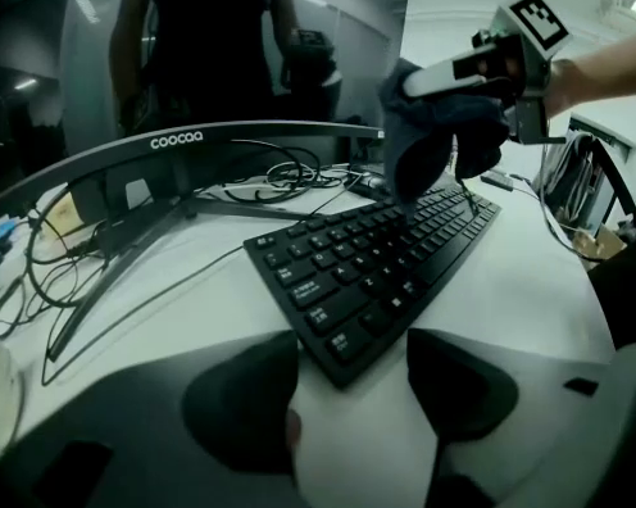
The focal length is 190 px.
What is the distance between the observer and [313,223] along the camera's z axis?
17.6 cm

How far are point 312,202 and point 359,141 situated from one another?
0.311 metres

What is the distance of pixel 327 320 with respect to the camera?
0.105 metres

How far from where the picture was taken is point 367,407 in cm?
8.2

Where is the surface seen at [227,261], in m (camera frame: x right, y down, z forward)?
(-0.083, 0.007, 0.176)

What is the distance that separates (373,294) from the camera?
120 millimetres

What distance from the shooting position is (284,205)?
0.946 ft

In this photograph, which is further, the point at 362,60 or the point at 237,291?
the point at 362,60

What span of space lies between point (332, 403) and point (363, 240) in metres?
0.120

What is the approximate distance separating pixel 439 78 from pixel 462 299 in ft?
0.652

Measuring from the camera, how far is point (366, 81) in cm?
20.8

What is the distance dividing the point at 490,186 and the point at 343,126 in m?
0.609

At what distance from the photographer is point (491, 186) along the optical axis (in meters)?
0.476

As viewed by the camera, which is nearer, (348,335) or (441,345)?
(441,345)

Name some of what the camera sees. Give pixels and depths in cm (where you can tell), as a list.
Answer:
- cloth (436, 149)
- keyboard (378, 261): 14.4 cm

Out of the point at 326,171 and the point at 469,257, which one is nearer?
the point at 469,257

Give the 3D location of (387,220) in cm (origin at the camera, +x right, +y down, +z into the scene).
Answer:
(7.4, -3.6, 19.5)

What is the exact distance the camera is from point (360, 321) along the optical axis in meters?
0.105
